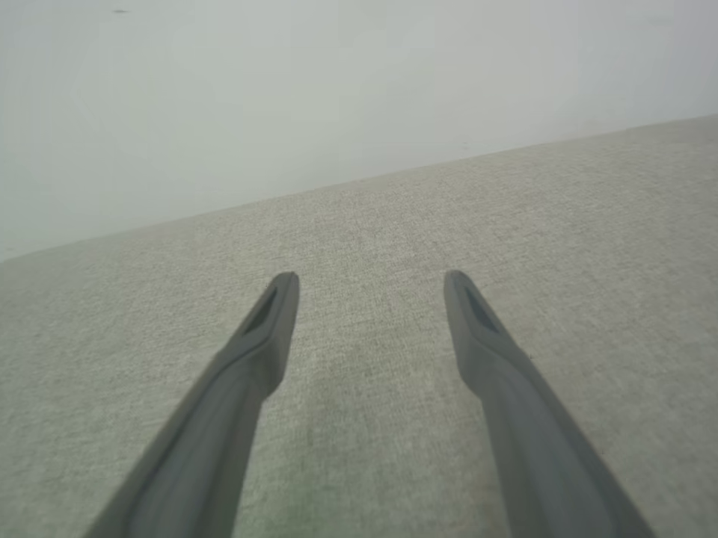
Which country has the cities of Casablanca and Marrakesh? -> Morocco
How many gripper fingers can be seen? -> Two
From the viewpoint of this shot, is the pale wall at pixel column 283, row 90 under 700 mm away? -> Yes.
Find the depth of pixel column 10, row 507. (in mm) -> 125
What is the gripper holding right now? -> Nothing
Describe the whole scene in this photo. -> A plain, grey, finely textured surface fills most of the view, with a pale, blank area behind it. Two grey gripper fingers reach in from the bottom edge. No loose objects stand out on the surface.
